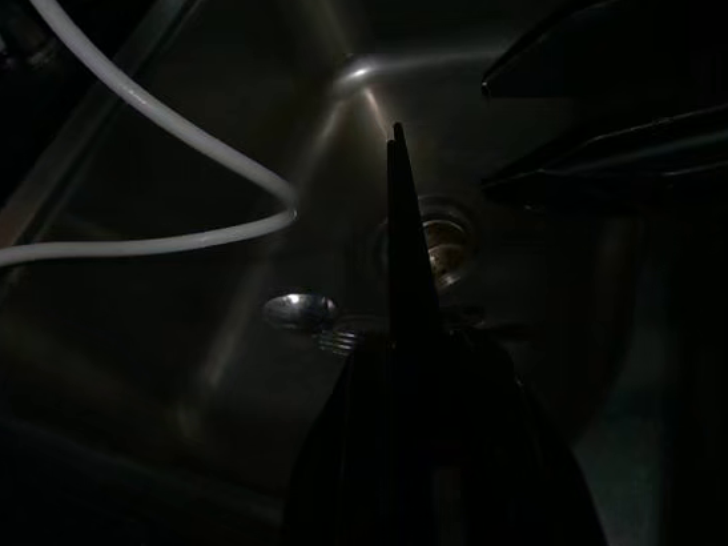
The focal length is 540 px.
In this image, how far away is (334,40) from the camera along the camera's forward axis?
0.56 m

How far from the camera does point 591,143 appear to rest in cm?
10.8

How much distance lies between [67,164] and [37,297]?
9.3 cm

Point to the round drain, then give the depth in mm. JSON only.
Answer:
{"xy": [439, 243], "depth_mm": 471}

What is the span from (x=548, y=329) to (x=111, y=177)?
336mm

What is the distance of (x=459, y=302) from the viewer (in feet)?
1.43

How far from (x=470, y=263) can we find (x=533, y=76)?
304 mm

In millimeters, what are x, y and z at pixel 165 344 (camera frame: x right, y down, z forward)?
(-156, 55, 423)

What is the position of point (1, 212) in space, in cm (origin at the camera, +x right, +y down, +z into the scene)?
(-23.1, -3.9, 34.7)

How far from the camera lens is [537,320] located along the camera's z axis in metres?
0.40

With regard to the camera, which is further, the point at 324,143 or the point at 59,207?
the point at 324,143

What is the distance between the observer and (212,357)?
455 millimetres

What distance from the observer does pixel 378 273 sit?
1.559 ft

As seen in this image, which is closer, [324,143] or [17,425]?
[17,425]

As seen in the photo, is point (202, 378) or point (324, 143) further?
point (324, 143)

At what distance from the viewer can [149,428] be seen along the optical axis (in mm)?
381

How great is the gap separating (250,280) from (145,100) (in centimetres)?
23.6

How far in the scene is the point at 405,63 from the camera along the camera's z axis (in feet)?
1.91
